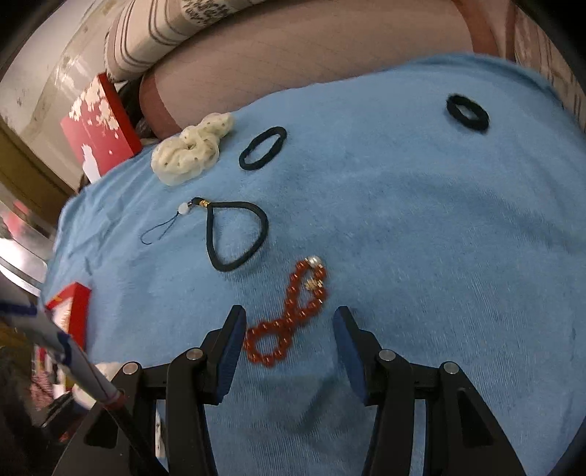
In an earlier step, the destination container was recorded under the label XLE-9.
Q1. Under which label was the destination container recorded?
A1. XLE-9

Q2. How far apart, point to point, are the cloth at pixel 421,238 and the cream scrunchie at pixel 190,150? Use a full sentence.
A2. The cream scrunchie at pixel 190,150 lies at a distance from the cloth at pixel 421,238 of about 25.2 cm.

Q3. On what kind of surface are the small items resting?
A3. They are resting on a surface covered with blue fabric.

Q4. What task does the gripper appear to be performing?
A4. Picking up small accessories

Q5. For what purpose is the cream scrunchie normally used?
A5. Tying back hair

